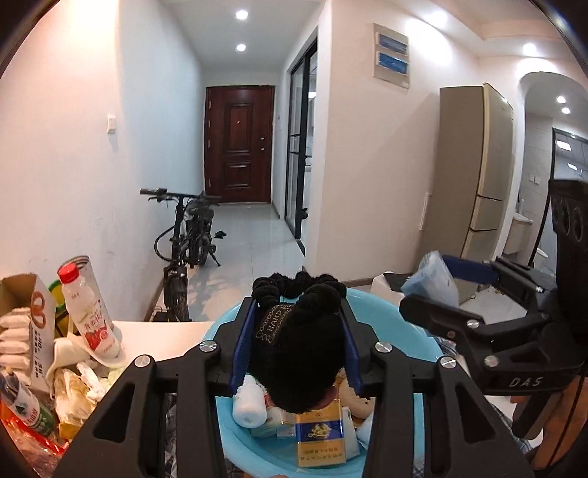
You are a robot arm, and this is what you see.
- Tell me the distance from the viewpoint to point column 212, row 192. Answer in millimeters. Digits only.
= 3683
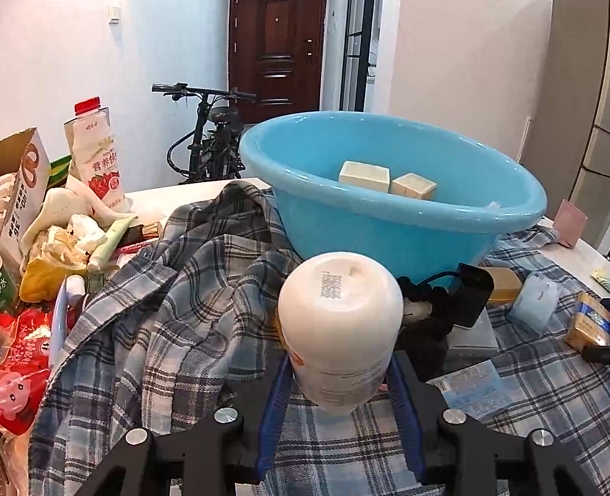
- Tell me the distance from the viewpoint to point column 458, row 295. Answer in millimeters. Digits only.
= 205
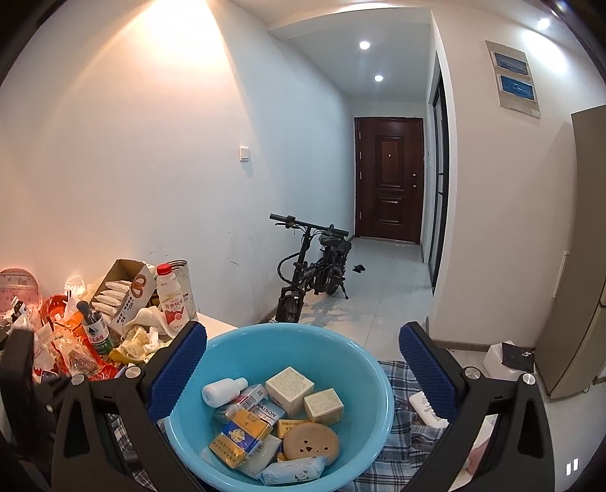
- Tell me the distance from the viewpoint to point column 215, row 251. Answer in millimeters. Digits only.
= 1237
